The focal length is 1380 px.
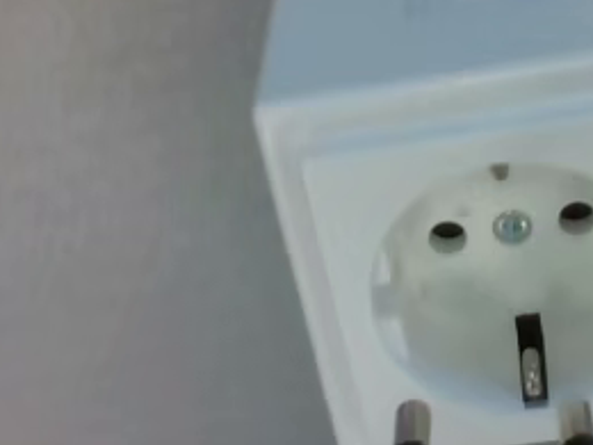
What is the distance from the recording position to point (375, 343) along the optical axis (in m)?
0.192

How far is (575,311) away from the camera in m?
0.199

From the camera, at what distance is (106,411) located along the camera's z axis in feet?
0.857

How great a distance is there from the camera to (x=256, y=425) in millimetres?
259

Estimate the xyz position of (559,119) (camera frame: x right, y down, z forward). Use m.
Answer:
(0.033, -0.013, 0.174)

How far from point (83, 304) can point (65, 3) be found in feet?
0.181

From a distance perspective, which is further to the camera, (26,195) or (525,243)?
(26,195)

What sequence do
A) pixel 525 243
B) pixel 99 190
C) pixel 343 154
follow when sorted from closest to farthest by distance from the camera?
pixel 343 154 → pixel 525 243 → pixel 99 190

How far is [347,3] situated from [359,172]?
0.110 ft

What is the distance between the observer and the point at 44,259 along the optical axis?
0.247 m

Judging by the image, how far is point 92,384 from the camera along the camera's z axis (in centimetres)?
25.9

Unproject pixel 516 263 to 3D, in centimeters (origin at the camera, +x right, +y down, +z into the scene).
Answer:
(3.2, 0.6, 20.1)

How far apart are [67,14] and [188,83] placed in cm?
2.1

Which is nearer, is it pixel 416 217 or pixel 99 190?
pixel 416 217

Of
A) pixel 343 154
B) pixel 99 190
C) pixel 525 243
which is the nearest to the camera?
pixel 343 154

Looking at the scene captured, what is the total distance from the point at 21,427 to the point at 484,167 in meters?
0.123

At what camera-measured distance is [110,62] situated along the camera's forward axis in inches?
8.95

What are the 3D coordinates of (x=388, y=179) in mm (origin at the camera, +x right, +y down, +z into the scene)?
(12, -6, 179)

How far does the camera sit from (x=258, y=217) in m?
0.238

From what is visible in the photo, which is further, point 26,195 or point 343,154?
point 26,195

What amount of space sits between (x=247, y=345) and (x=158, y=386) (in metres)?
0.019

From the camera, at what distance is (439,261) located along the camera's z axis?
202mm
